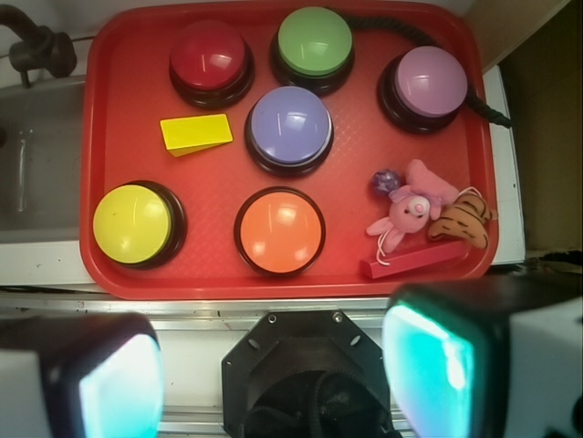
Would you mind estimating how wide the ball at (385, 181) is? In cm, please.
2.5
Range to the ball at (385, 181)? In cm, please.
27.5
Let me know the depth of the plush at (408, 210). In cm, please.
27.4
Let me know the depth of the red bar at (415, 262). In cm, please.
27.8
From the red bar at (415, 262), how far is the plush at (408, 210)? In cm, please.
4.9
